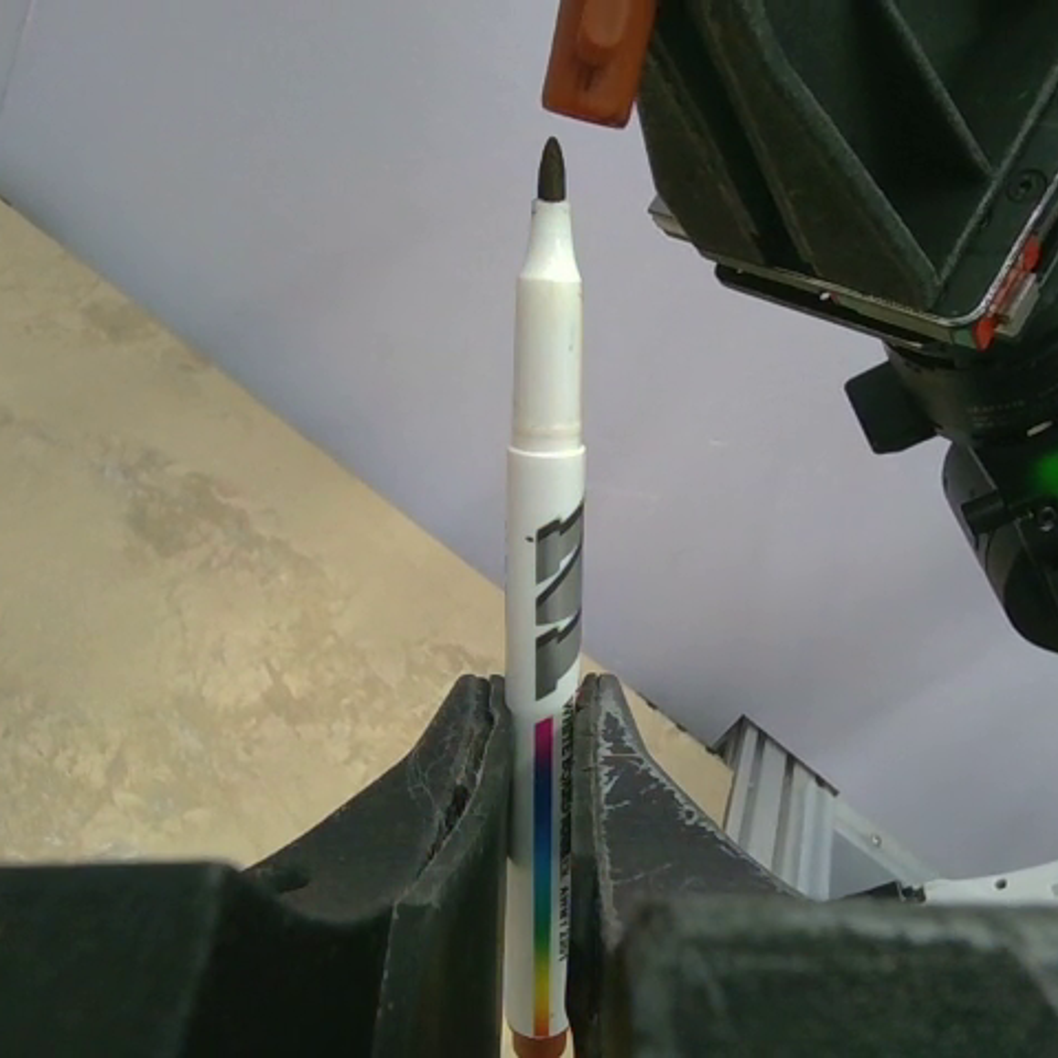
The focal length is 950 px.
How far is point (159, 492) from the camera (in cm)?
57.2
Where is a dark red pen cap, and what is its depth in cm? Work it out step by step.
Location: (598, 56)
Opposite edges: (552, 44), (642, 67)
Size in pixels = √((642 - 552)² + (67 - 44)²) = 93 px
Real size ≈ 1.1 cm
Depth = focal length · real size / size in pixels = 950 · 1.1 / 93 = 11.2 cm
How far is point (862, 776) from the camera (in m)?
0.75
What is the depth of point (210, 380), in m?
0.68
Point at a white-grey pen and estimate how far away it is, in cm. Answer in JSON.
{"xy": [543, 441], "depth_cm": 11.6}
